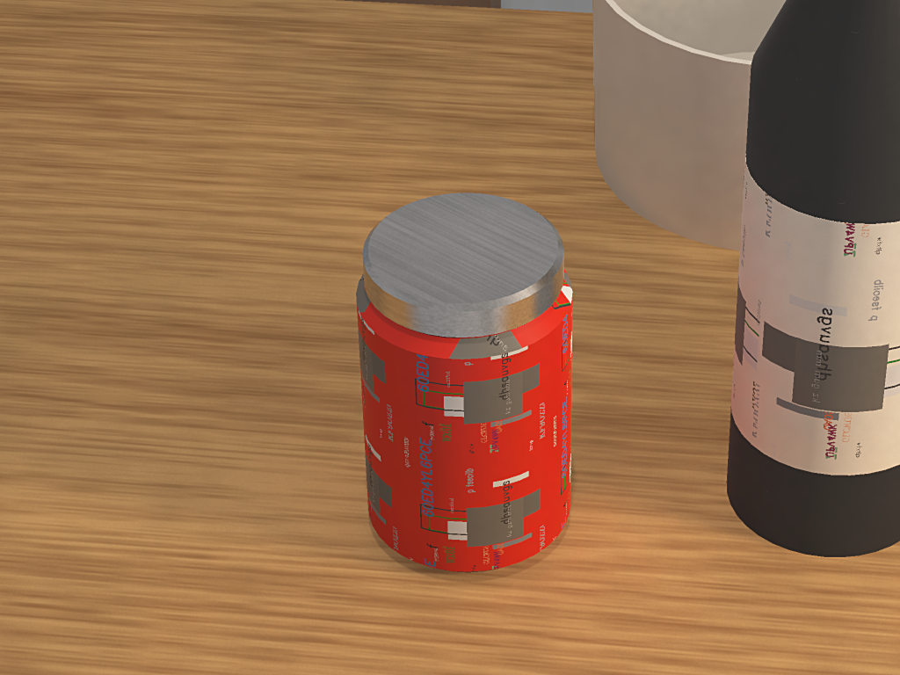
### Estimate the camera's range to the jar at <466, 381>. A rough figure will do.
86 cm

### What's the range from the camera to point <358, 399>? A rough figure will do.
101 cm

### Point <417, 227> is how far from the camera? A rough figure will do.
88 cm

